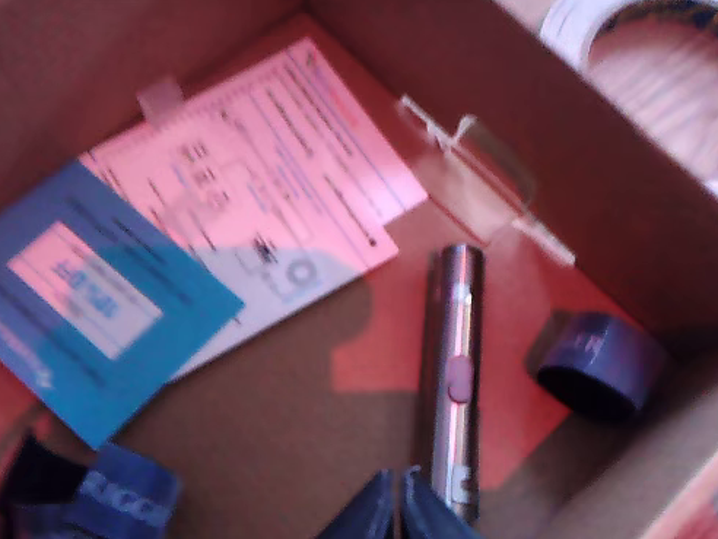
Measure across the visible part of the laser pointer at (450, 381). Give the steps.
Actual span ≈ 1.5 cm
Opposite edges: (428, 381), (478, 382)
Span in pixels = √((478 − 428)² + (382 − 381)²) = 50 px
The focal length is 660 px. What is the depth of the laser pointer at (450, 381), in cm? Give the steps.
Distance = focal length × actual span ÷ span in pixels = 660 × 1.5 ÷ 50 = 19.8 cm
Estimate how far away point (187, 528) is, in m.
0.195
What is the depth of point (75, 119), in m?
0.209
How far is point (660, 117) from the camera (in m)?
0.250
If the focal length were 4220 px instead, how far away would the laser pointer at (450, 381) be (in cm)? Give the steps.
Distance = focal length × actual span ÷ span in pixels = 4220 × 1.5 ÷ 50 = 126.6 cm
